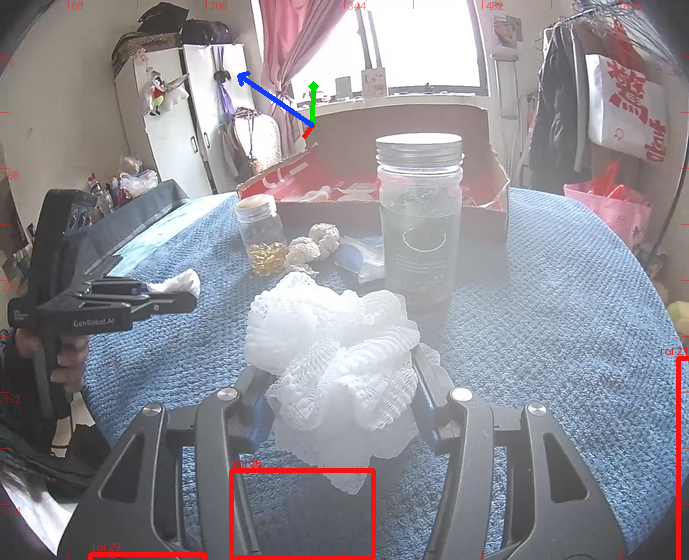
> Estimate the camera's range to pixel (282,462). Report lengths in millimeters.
120
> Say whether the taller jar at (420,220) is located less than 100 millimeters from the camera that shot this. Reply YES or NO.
NO.
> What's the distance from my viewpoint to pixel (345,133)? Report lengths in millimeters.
494
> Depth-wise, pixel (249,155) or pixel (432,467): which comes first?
pixel (432,467)
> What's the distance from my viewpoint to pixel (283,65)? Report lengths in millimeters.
1626
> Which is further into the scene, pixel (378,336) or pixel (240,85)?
pixel (240,85)
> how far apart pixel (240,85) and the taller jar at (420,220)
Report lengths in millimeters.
2355
